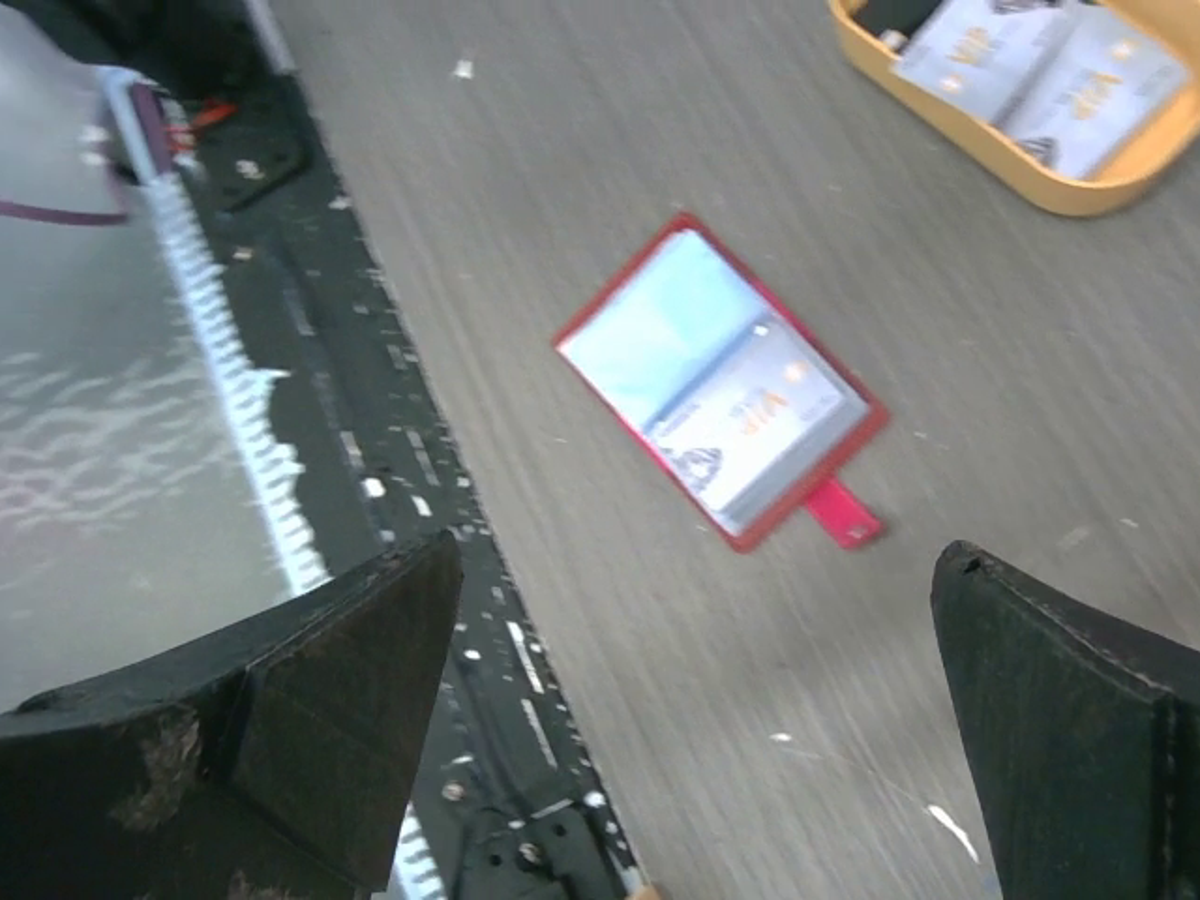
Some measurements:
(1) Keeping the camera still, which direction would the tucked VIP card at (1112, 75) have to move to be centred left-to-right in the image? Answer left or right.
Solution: left
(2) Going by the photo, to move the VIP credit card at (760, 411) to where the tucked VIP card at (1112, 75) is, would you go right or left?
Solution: right
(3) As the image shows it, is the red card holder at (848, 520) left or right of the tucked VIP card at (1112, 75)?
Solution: left
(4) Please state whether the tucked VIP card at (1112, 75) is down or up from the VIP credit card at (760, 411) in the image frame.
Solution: up
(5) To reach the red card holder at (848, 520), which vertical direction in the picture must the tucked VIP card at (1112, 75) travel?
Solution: down
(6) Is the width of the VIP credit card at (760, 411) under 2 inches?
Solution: no
